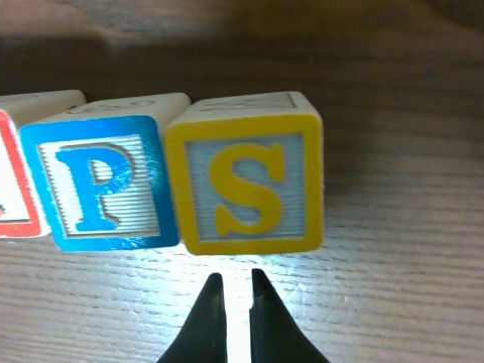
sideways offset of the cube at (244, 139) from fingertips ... 0.003 meters right
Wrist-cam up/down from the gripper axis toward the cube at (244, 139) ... up
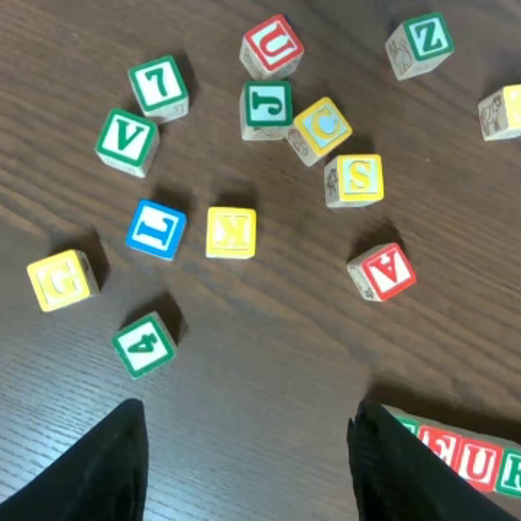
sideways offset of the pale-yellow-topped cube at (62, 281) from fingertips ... 0.109 meters left
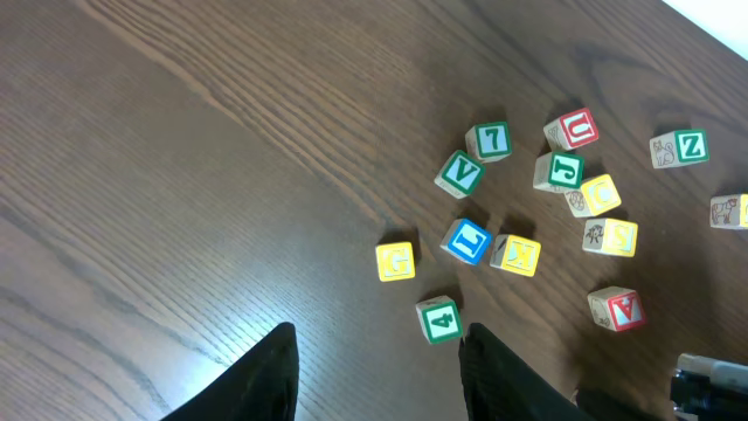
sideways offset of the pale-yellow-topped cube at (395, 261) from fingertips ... 0.016 meters right
